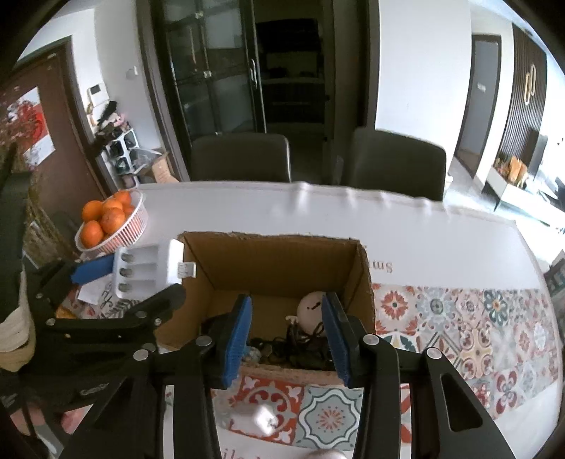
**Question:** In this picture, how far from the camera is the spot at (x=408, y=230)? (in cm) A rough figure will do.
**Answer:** 45cm

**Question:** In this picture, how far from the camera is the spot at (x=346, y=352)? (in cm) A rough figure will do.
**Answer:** 7cm

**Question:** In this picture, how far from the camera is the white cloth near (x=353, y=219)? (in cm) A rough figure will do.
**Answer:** 49cm

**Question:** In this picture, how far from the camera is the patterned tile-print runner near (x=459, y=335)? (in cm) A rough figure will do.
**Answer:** 27cm

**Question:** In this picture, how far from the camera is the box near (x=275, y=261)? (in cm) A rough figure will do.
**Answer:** 28cm

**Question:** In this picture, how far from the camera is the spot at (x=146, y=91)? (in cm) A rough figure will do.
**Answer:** 109cm

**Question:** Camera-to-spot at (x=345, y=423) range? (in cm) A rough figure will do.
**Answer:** 22cm

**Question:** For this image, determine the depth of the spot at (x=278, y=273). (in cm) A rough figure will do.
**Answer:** 30cm

